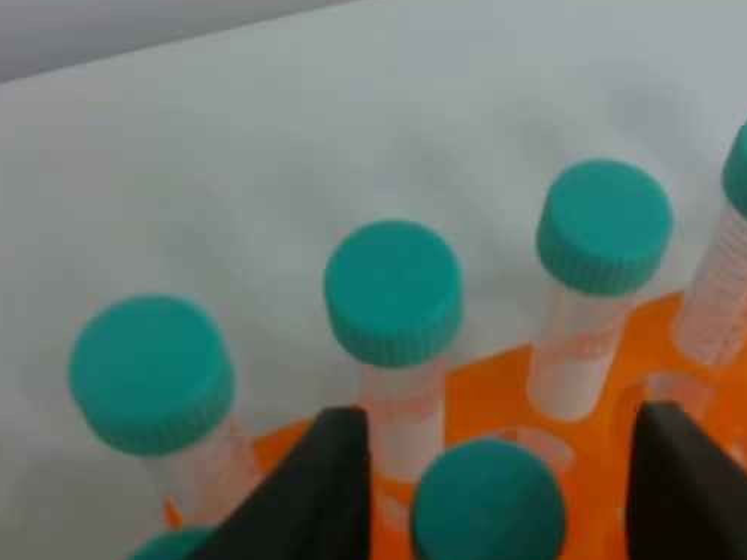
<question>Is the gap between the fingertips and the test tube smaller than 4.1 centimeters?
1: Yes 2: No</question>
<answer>1</answer>
